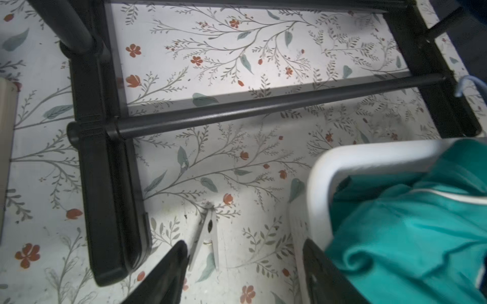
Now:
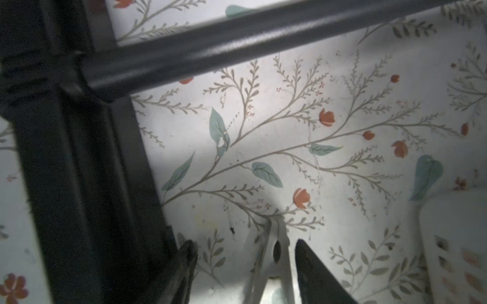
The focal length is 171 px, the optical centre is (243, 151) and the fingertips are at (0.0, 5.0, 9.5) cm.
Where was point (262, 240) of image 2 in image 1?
[202, 222]
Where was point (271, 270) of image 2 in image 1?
[205, 238]
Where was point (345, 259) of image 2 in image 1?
[251, 235]
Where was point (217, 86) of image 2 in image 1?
[184, 134]
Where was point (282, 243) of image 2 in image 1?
[213, 221]
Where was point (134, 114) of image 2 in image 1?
[133, 146]
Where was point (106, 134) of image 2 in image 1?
[122, 157]
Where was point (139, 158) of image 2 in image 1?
[135, 171]
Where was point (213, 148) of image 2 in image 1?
[178, 168]
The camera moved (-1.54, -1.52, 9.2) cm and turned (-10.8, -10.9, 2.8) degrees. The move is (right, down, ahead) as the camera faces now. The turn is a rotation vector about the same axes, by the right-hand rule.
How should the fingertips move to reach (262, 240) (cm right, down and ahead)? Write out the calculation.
In image 1: (202, 222)
Lens distortion: small
Without the rotation = (202, 222) rotated by (10.8, 10.9, -2.8) degrees = (239, 186)
Disparity in y = 186 - 240 = -54 px
Pixels from centre = 186 - 151 = 35 px
Depth = (focal length * move down - pixels from centre * move ahead) / disparity = (171 * (-1.52) - 35 * 9.2) / (-54) = (-259.92 - 322) / (-54) = -581.92 / (-54) = 10.8 cm
Right of the camera: about 1.2 cm
Down from the camera: about 5.3 cm
Offset = (right, down, depth) - fingertips = (1.2, 5.3, 10.8) - (0.0, 5.0, 9.5) = (1.2, 0.3, 1.3) cm
Between the fingers? maybe
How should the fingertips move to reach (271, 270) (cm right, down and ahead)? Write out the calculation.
In image 1: (205, 238)
Lens distortion: small
Without the rotation = (205, 238) rotated by (10.8, 10.9, -2.8) degrees = (243, 200)
Disparity in y = 200 - 270 = -70 px
Pixels from centre = 200 - 151 = 49 px
Depth = (focal length * move down - pixels from centre * move ahead) / disparity = (171 * (-1.52) - 49 * 9.2) / (-70) = (-259.92 - 450.8) / (-70) = -710.72 / (-70) = 10.2 cm
Right of the camera: about 1.7 cm
Down from the camera: about 6.7 cm
Offset = (right, down, depth) - fingertips = (1.7, 6.7, 10.2) - (0.0, 5.0, 9.5) = (1.7, 1.7, 0.7) cm
Between the fingers? maybe
